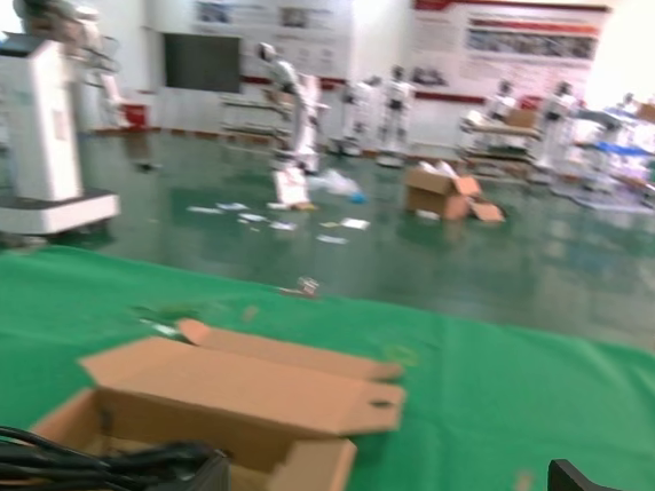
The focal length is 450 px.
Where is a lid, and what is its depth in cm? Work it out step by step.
Location: (284, 395)
Edge pixels: (94, 355), (399, 420)
Size in the image = √((399 − 94)² + (420 − 355)²) = 312 px
Real size ≈ 32.4 cm
Distance = focal length × real size / size in the image = 450 × 32.4 / 312 = 46.7 cm
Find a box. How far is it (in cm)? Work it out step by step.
Location: (436, 193)
Edge pixels: (406, 188), (467, 199)
Size in the image = √((467 − 406)² + (199 − 188)²) = 62 px
Real size ≈ 57.0 cm
Distance = focal length × real size / size in the image = 450 × 57.0 / 62 = 413.7 cm
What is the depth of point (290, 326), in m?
0.67
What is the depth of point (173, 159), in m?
5.20
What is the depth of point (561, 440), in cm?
48.2
